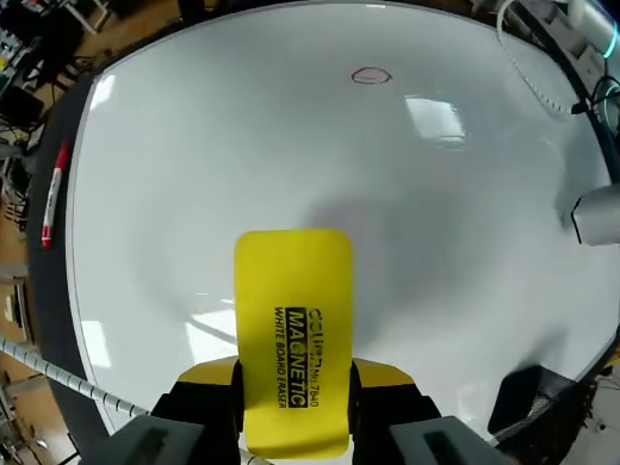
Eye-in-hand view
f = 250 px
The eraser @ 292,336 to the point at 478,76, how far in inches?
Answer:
13.4
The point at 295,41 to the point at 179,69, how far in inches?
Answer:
5.3
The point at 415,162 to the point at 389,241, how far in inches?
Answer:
2.9
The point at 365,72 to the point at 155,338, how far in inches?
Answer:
12.6
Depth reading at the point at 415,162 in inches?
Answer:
7.7
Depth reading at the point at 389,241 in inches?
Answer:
7.4
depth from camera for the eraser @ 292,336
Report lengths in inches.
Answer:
3.4
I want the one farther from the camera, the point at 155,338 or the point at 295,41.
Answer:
point at 295,41
